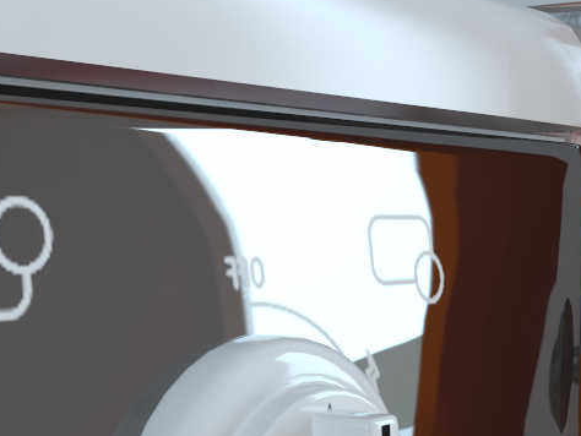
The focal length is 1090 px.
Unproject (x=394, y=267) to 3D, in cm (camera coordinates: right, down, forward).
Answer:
(2, 1, 20)

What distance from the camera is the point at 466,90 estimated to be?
0.75 feet

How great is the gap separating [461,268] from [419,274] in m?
0.02

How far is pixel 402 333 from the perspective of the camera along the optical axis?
201 millimetres

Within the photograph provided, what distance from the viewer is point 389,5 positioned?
0.69ft

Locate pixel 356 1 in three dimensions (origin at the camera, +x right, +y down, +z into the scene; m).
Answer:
(0.01, -0.04, 0.20)

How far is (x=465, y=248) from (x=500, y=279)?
0.6 inches

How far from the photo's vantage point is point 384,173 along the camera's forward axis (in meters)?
0.20

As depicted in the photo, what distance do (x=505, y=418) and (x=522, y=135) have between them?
7 centimetres

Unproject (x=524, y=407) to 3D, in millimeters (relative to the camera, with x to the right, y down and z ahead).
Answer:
(49, 40, 238)

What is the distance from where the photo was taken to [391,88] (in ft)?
0.68

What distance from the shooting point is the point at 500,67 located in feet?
0.78

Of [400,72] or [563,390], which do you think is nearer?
[400,72]

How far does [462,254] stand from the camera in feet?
0.72

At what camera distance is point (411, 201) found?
0.68 feet

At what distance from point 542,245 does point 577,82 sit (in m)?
0.04

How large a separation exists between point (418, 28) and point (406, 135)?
2cm

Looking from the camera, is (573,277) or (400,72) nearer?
(400,72)

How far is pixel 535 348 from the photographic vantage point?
0.24 m
